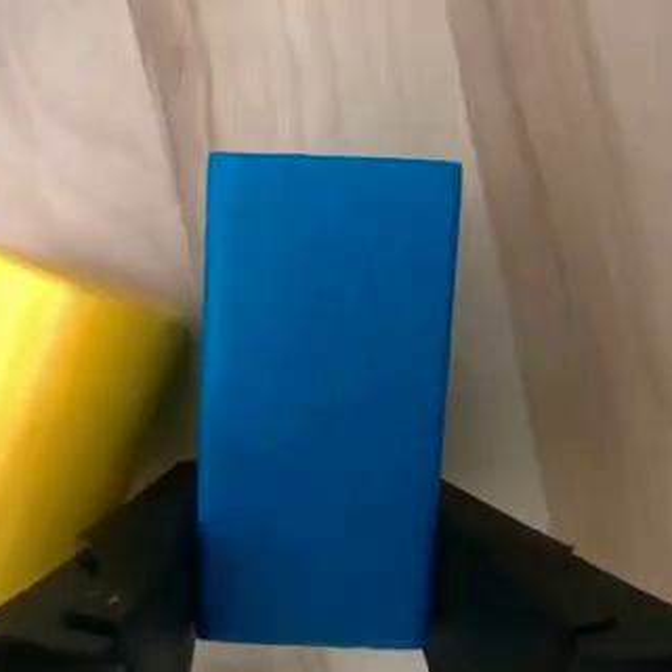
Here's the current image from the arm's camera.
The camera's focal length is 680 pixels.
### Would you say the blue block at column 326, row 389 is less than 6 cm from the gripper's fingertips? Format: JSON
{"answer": true}

